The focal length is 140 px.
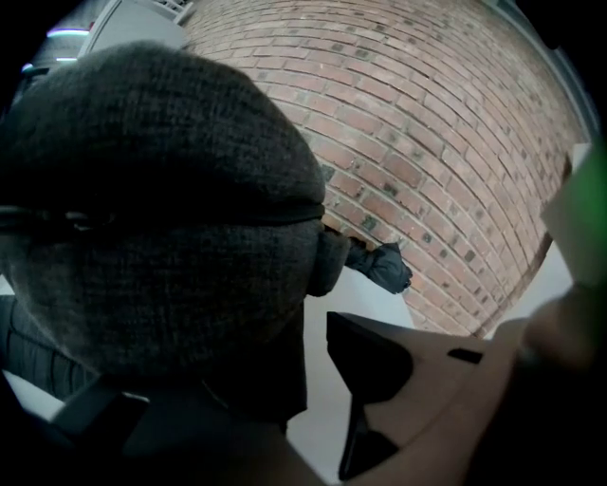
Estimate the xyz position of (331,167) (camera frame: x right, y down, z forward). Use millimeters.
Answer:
(79, -207, 361)

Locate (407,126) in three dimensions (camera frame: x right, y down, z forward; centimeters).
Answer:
(27.5, -30.5, 26.2)

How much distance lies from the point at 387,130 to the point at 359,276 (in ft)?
1.28

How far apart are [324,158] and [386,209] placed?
0.22m

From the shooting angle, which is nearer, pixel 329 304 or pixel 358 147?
pixel 329 304

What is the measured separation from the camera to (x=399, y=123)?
0.27 meters

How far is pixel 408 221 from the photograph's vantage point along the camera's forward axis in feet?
1.13

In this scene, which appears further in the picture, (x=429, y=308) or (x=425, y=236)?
(x=429, y=308)

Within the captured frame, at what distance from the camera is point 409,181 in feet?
1.02

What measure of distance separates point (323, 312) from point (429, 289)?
0.44 meters

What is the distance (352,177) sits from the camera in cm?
35.5

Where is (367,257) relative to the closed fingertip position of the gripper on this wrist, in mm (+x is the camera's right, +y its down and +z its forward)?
(151, -17, 222)

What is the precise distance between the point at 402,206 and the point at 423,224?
84mm

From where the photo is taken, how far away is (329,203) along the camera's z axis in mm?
395

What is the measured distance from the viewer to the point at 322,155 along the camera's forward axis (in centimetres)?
35.6

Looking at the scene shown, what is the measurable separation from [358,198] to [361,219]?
0.06 m

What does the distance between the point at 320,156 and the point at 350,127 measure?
11.4cm

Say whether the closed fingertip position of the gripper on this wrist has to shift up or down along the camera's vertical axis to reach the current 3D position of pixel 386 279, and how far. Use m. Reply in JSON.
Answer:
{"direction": "down", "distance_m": 0.039}

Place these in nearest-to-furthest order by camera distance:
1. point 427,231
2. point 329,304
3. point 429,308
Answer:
point 329,304, point 427,231, point 429,308

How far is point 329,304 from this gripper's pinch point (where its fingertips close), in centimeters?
12.3

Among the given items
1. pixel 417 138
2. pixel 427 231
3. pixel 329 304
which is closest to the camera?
pixel 329 304

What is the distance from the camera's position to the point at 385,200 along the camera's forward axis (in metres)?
0.35

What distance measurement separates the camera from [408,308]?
42.0 cm

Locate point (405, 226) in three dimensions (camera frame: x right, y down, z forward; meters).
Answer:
(0.289, -0.047, 0.350)

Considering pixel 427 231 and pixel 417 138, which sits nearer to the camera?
pixel 417 138

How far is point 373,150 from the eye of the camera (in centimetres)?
31.4
